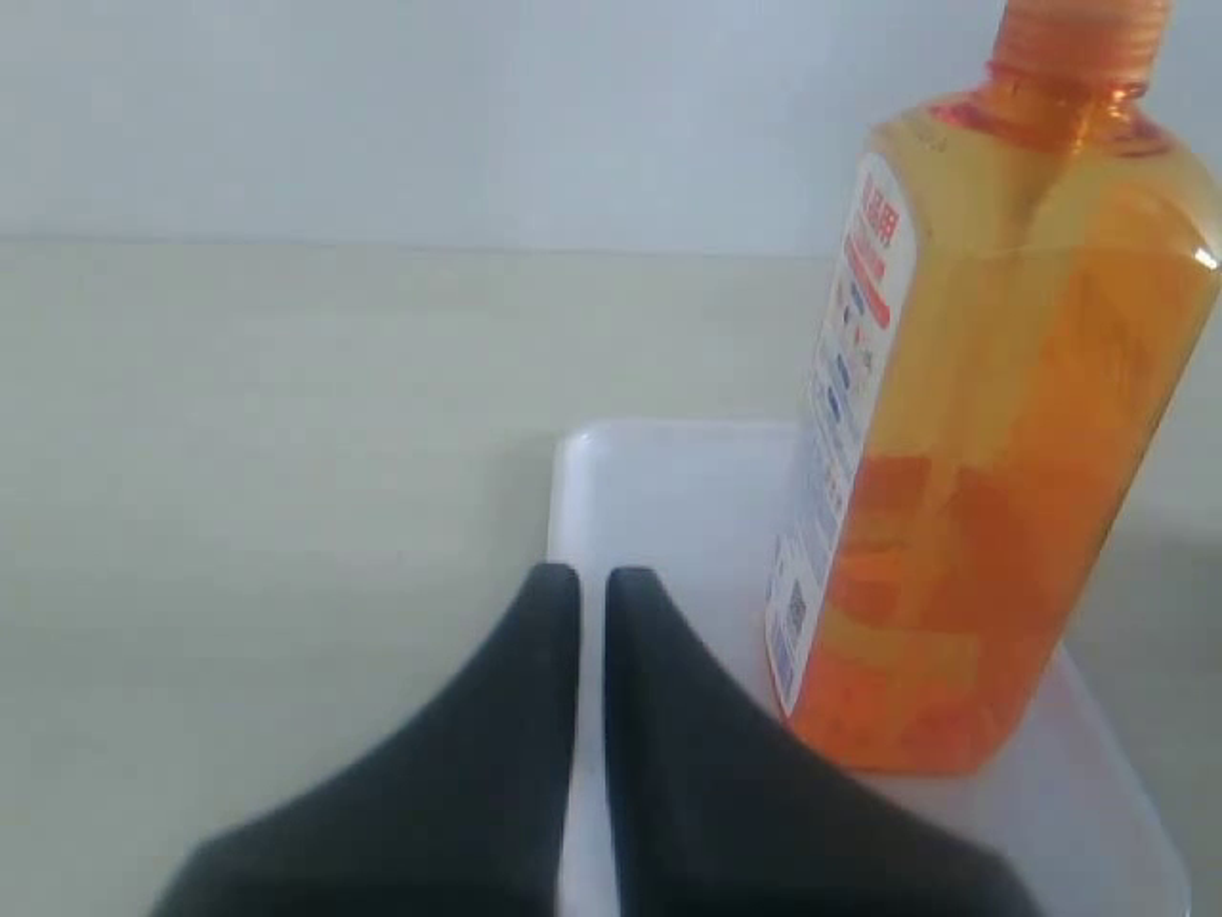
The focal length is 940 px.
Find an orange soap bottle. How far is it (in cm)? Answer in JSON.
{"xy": [993, 423], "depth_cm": 24.8}
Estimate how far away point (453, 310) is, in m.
0.63
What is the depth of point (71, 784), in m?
0.32
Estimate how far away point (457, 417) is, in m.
0.52
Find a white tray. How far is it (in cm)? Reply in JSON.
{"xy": [659, 497], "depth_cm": 46.1}
